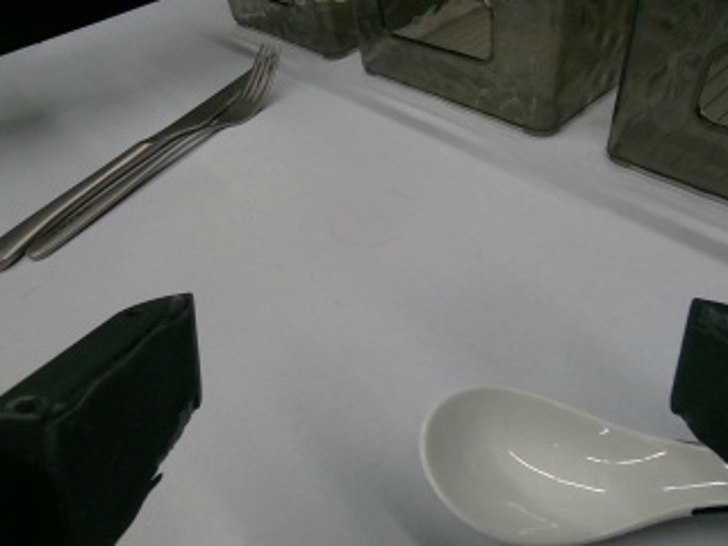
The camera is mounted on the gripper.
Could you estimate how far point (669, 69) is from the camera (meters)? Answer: Around 0.183m.
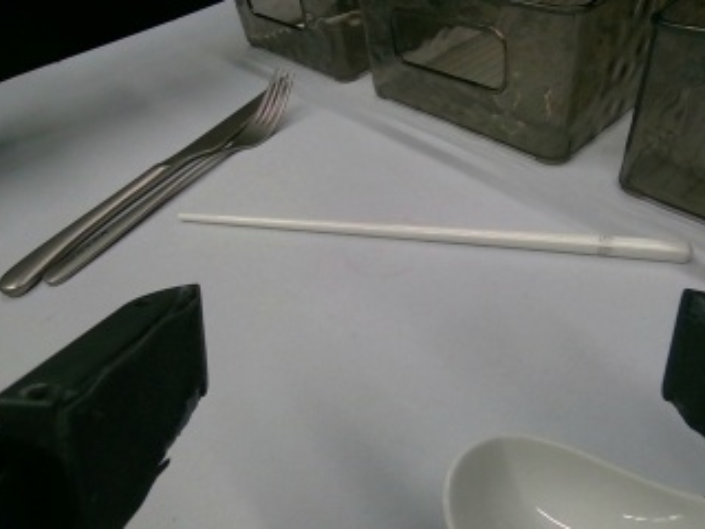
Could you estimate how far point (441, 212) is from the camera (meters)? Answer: Around 0.231m.
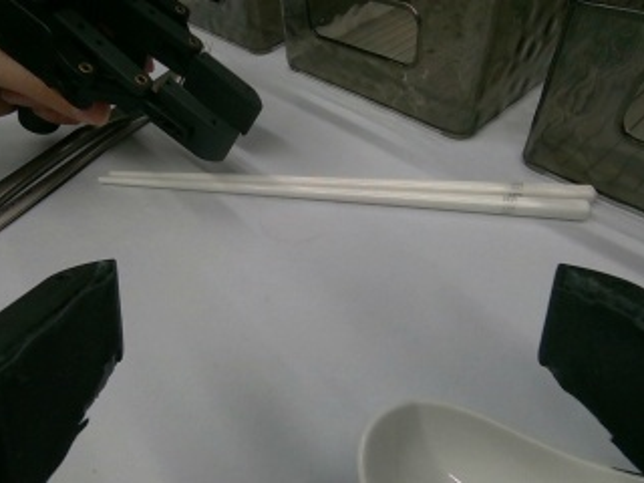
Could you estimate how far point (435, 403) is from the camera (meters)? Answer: Around 0.129m.
